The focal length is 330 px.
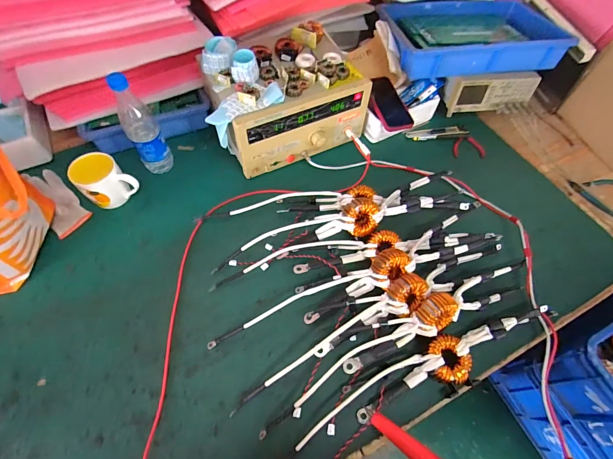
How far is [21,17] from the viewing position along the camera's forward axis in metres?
0.646

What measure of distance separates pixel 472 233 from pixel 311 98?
18.03 inches

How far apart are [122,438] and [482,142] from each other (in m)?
1.001

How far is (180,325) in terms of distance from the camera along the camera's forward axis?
0.601 m

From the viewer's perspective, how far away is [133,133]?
70.1 cm

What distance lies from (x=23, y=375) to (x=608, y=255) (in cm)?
116.6

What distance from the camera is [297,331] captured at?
604mm

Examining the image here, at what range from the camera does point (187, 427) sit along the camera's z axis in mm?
523

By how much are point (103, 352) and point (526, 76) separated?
1.109m

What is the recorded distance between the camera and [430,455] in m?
0.432

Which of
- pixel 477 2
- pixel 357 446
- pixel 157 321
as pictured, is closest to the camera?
pixel 357 446

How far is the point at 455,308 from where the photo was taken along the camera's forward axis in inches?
21.75

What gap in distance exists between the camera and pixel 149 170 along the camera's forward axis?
0.786m

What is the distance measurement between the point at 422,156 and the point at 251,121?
465 mm

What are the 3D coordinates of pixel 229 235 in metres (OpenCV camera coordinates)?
(-0.160, 0.013, 0.690)

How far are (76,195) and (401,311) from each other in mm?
728

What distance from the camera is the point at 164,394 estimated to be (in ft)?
1.794

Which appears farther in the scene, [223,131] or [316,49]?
[316,49]

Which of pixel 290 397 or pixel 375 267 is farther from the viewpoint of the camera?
pixel 375 267

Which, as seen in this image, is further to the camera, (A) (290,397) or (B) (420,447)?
(A) (290,397)

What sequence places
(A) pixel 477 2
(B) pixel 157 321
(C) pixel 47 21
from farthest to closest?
(A) pixel 477 2 → (C) pixel 47 21 → (B) pixel 157 321

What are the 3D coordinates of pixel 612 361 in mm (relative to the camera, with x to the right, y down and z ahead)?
(749, 323, 767)

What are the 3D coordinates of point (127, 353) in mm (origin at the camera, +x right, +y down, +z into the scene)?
(-309, 214, 577)
